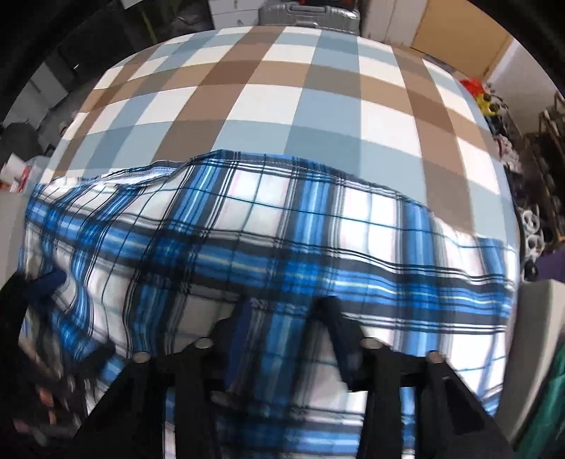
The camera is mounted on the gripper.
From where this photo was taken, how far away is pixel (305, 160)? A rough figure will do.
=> 16 centimetres
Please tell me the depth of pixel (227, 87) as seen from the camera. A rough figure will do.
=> 18 centimetres
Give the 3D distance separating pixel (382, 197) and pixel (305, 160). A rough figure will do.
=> 6 centimetres
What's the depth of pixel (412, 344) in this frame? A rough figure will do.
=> 10 centimetres
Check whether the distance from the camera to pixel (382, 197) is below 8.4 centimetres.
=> nope
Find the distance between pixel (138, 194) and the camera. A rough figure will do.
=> 14 centimetres
